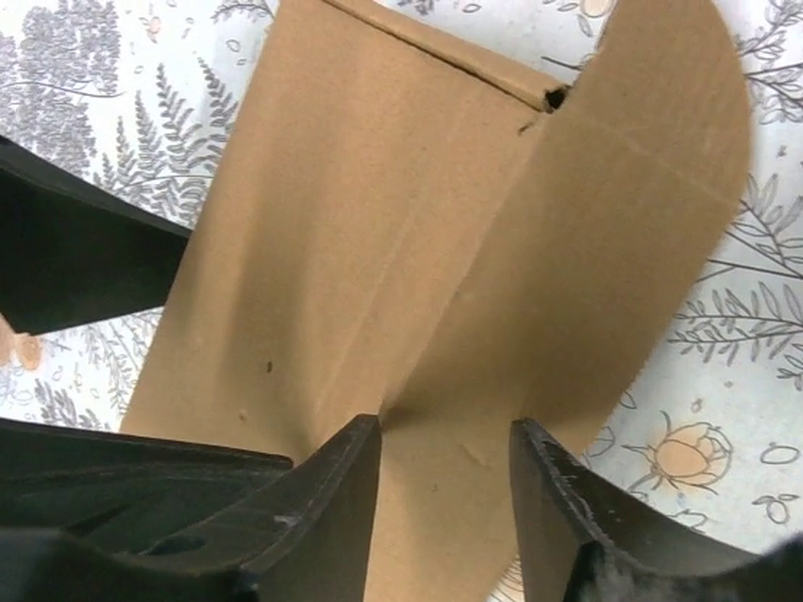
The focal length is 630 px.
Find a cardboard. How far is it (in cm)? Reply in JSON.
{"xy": [451, 242], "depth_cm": 14.3}
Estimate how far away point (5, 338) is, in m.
0.372
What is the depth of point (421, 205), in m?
0.146
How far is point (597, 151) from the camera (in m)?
0.133
